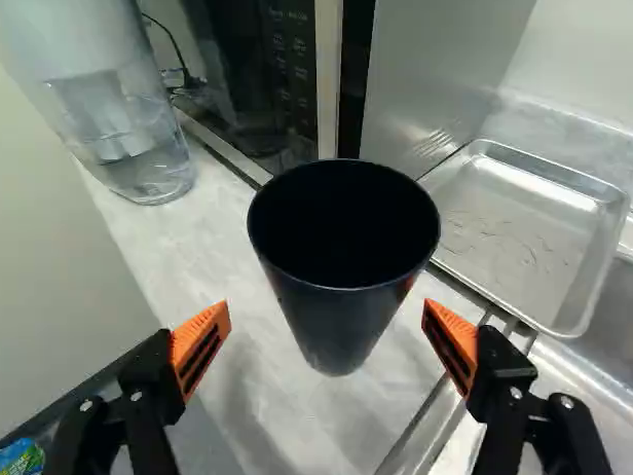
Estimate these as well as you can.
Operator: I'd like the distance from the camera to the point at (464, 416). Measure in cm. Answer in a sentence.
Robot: The scene depth at the point at (464, 416) is 18.9cm.
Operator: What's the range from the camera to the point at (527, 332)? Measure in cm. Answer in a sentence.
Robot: The photo places the point at (527, 332) at a depth of 23.2cm.
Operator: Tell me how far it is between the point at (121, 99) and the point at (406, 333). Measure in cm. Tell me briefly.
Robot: Straight-line distance, the point at (121, 99) to the point at (406, 333): 41.8cm.
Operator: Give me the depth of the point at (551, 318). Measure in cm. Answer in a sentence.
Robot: Along the camera's viewing axis, the point at (551, 318) is 23.3cm out.
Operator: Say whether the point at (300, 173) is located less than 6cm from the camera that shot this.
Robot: No
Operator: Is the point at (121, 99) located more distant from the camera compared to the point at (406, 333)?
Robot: Yes
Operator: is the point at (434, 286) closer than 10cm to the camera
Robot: No
